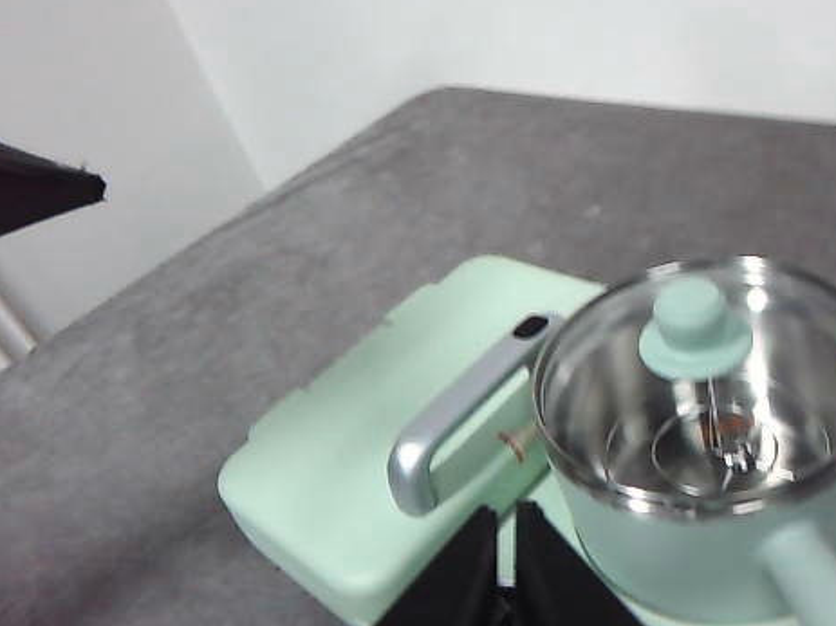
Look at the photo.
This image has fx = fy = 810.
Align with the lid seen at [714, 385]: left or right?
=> right
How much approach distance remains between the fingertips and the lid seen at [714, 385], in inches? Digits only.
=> 9
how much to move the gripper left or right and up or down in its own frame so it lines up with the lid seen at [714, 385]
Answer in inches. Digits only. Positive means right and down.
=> (4, 3)
